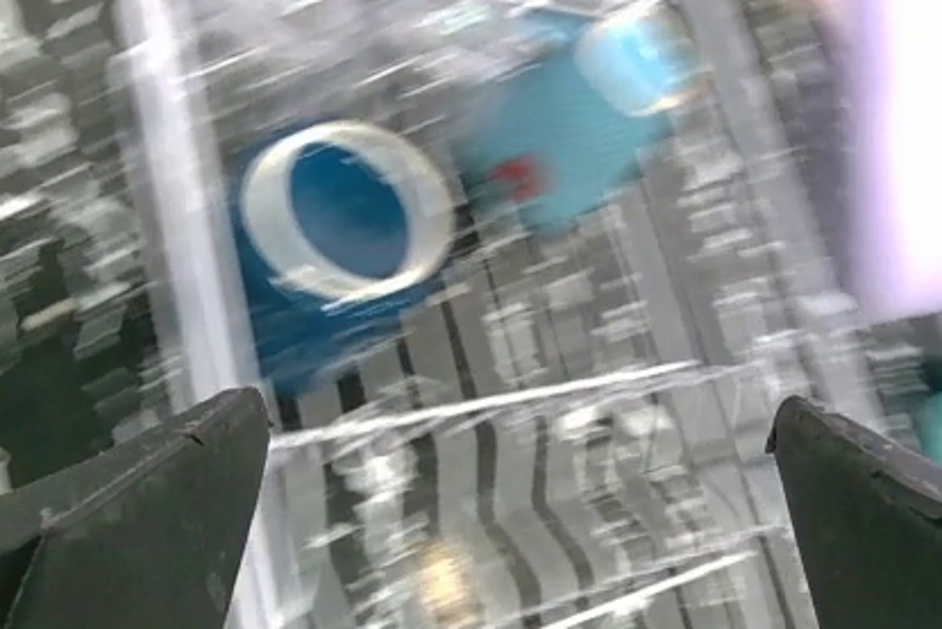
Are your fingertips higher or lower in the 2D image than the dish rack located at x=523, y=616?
higher

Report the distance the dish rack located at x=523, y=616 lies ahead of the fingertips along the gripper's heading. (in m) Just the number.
0.08

